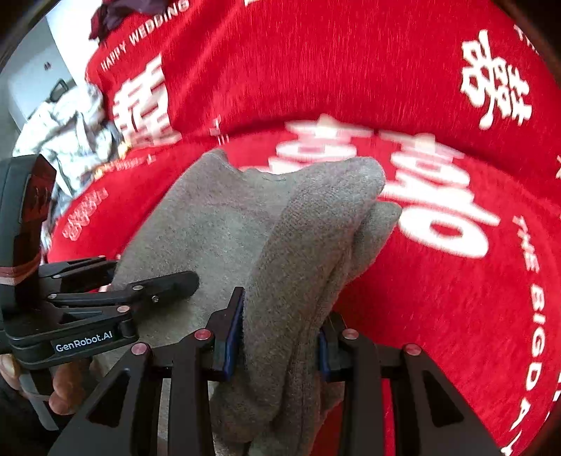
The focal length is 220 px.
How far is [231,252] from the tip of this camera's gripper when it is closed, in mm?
61

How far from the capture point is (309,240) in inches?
3.37

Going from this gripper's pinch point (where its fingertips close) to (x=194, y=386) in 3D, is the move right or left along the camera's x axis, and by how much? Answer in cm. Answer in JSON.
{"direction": "left", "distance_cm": 2.6}

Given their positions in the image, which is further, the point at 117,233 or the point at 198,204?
the point at 117,233

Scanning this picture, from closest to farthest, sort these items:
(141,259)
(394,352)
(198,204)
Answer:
(394,352) → (141,259) → (198,204)

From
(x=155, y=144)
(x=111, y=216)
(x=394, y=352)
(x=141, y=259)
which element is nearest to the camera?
(x=394, y=352)

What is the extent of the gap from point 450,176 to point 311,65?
0.934ft

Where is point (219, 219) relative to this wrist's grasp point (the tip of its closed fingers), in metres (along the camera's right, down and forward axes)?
(-0.052, -0.054, 0.059)

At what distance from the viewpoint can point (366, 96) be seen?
26.9 cm

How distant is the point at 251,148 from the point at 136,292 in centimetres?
34.9

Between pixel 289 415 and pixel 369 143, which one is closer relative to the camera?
pixel 289 415

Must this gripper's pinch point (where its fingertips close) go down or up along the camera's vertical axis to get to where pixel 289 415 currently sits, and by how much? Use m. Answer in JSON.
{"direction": "down", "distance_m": 0.047}

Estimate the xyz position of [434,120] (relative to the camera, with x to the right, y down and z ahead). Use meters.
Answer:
(0.263, -0.196, 0.246)

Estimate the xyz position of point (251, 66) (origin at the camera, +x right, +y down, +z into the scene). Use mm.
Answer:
(-46, -330, 315)

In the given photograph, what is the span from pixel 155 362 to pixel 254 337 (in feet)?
0.146

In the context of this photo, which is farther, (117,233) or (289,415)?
(117,233)

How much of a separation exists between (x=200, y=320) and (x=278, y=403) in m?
0.084

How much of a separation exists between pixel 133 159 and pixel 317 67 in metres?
0.588

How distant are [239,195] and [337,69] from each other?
0.270 metres

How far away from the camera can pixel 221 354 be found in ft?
0.233

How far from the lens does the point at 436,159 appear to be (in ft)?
0.892

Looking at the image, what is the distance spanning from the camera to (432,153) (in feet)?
0.935

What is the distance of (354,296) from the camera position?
17.1 centimetres

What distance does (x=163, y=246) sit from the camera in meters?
0.161

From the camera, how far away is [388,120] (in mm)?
289

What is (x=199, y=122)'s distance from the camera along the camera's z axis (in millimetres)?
475

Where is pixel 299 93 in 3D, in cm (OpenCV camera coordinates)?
(4.2, -25.1, 31.2)
